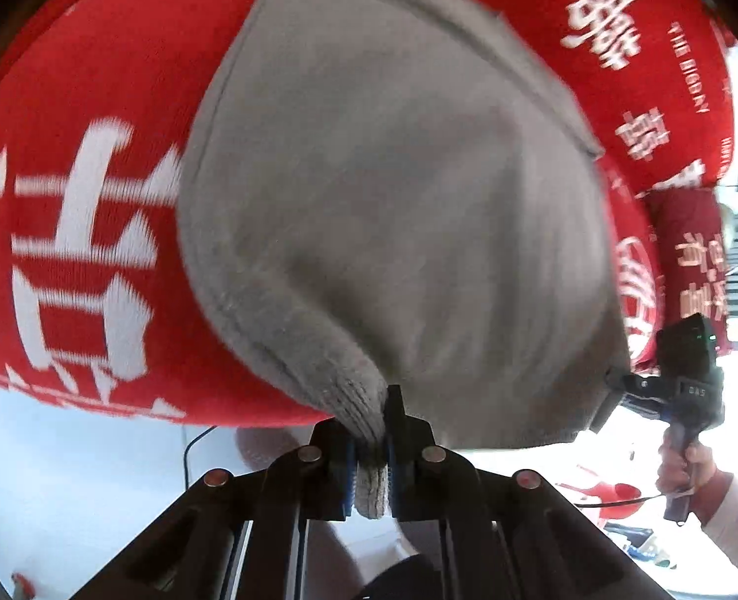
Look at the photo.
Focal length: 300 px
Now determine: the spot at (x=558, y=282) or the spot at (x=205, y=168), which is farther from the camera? The spot at (x=558, y=282).
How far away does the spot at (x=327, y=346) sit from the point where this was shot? ~0.107 m.
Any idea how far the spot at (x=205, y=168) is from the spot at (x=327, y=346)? ~0.085 m.
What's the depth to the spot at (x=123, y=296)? ~0.095 m.
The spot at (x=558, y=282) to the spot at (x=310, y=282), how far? ~0.188 m.
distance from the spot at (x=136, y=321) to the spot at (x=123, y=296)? ~0.012 m.
